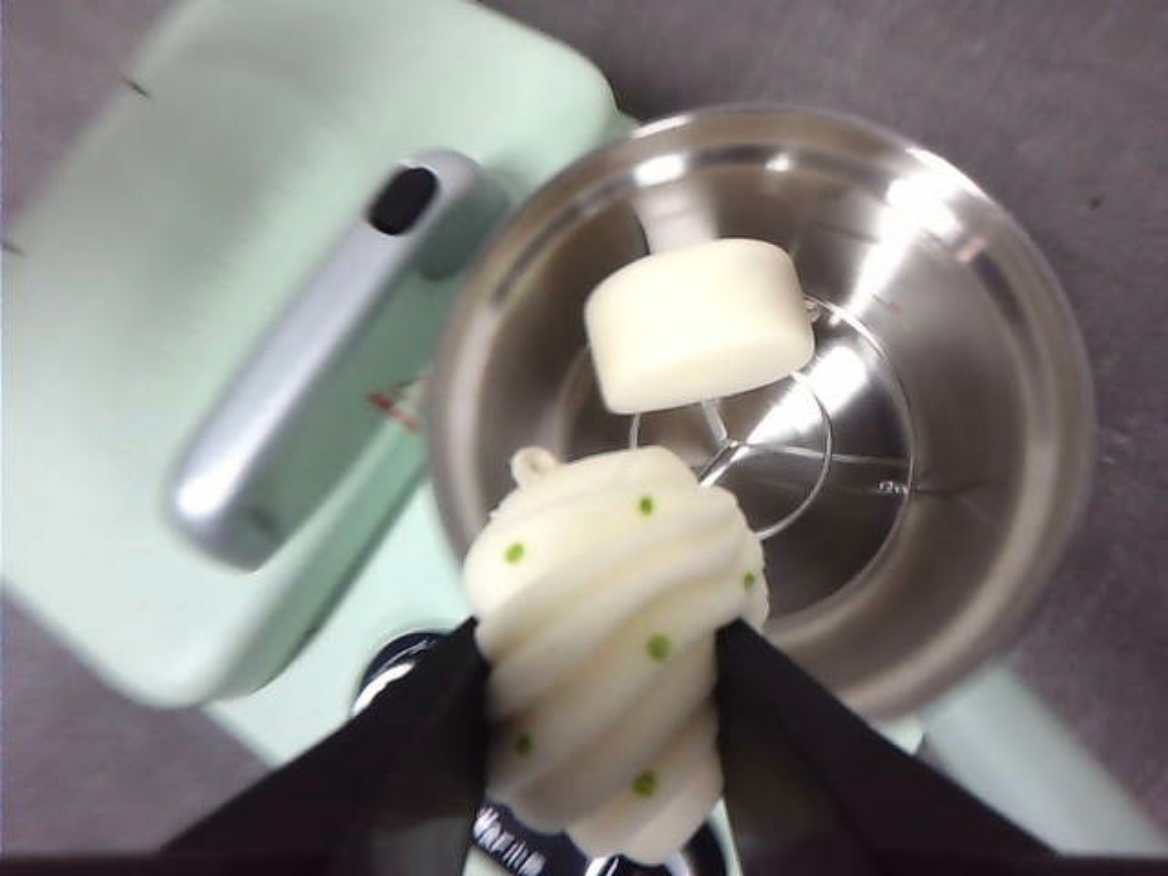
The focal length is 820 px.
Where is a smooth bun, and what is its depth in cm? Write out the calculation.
Location: (701, 323)
Opposite edges: (588, 345), (806, 302)
Size in pixels = sqrt((806 - 588)**2 + (345 - 302)**2) = 222 px
True size ~ 6.3 cm
Depth = focal length * true size / size in pixels = 820 * 6.3 / 222 = 23.3 cm
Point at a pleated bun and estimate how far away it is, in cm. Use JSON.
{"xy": [614, 650], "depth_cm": 10.6}
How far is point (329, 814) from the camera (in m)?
0.071
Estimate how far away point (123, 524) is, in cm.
26.5
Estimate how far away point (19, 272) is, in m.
0.294
